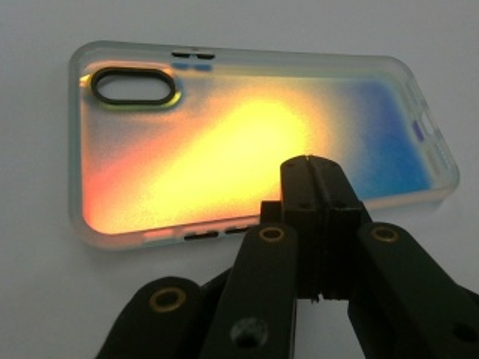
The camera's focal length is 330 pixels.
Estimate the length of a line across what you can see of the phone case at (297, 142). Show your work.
True span ≈ 16.0 cm
Edge pixels: (71, 146), (444, 141)
Span in the image = √((444 - 71)² + (146 - 141)²) = 373 px
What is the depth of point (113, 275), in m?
0.098
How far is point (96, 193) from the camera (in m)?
0.106
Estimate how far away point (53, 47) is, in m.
0.124
